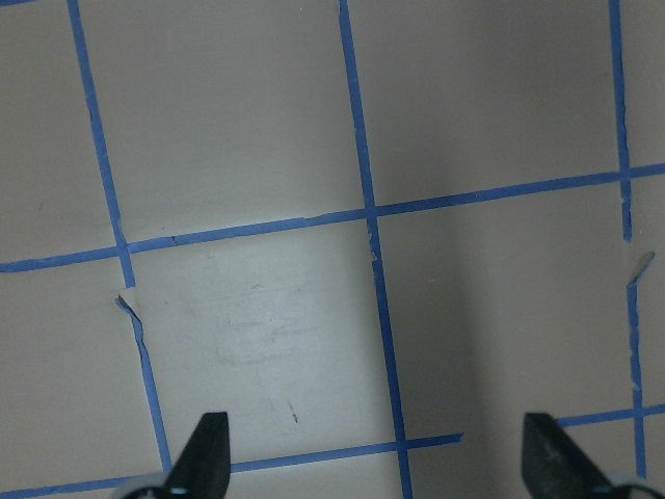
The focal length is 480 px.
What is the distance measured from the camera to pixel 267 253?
1.530ft

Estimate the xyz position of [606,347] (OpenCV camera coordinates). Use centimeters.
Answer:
(26.9, 9.6, 47.8)

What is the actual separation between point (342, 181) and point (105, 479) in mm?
395

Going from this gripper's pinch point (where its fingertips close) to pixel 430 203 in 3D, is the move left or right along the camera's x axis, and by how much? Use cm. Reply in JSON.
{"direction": "right", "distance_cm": 7.8}

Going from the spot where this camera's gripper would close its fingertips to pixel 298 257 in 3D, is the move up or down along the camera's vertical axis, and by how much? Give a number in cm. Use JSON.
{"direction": "up", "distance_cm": 5.2}

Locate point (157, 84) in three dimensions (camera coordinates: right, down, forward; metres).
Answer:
(-0.164, -0.153, 0.443)

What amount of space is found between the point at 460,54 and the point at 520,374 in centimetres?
31.4

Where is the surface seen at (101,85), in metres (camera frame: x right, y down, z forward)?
(-0.216, -0.153, 0.444)

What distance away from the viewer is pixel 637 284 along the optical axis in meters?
0.47

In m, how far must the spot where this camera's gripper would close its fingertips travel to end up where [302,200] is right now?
0.32

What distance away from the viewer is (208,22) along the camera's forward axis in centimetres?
43.5

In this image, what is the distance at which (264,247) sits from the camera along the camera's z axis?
0.47 m

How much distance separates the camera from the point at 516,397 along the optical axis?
486mm

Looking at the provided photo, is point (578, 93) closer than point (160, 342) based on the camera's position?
Yes

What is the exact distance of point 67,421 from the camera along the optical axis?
0.49 meters

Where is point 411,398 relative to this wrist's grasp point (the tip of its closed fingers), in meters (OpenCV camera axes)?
(0.065, 0.091, 0.327)

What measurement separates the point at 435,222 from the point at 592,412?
254mm

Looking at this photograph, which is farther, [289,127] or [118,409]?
[118,409]

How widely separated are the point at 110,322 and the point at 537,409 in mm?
437

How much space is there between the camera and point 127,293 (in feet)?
1.55

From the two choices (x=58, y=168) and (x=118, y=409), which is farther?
(x=118, y=409)

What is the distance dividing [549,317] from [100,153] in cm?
46.0

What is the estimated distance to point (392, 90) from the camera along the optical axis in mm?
443

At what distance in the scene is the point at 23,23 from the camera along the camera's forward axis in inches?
17.15

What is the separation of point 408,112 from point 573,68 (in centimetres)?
15.4
